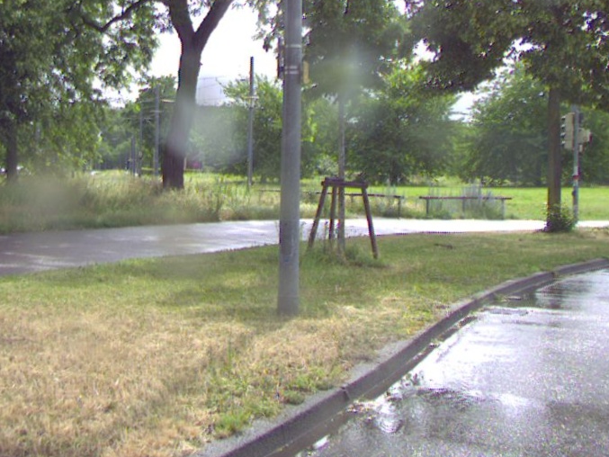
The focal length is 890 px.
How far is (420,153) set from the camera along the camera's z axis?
68799 millimetres

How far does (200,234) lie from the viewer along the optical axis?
18.2 m

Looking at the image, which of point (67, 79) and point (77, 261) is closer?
point (77, 261)

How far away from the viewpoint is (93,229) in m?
17.6

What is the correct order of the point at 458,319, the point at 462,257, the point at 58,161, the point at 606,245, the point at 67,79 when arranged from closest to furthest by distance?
the point at 458,319 < the point at 462,257 < the point at 606,245 < the point at 67,79 < the point at 58,161

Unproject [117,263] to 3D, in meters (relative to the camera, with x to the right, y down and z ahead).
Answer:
(-2.54, 0.48, 12.13)

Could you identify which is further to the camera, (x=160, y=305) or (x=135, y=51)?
(x=135, y=51)

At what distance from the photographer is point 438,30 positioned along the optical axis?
72.1 feet

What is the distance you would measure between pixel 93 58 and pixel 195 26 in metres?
6.18

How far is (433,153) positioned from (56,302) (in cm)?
6192

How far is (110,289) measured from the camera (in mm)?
9895

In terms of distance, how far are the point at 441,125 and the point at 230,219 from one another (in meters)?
50.5

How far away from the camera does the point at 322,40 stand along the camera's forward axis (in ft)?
41.8

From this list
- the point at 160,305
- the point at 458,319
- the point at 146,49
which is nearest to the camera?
the point at 160,305

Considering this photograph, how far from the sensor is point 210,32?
26.4m

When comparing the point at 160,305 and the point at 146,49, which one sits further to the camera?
the point at 146,49

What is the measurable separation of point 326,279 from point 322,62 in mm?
3097

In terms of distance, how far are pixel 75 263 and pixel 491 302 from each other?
5.28m

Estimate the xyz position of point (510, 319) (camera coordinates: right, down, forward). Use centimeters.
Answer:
(198, 86, 995)

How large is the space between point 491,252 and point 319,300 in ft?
25.9

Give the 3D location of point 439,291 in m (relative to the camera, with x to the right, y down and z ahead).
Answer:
(1.41, 0.66, 10.74)

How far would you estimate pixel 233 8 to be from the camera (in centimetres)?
2180

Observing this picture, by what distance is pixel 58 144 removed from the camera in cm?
3150
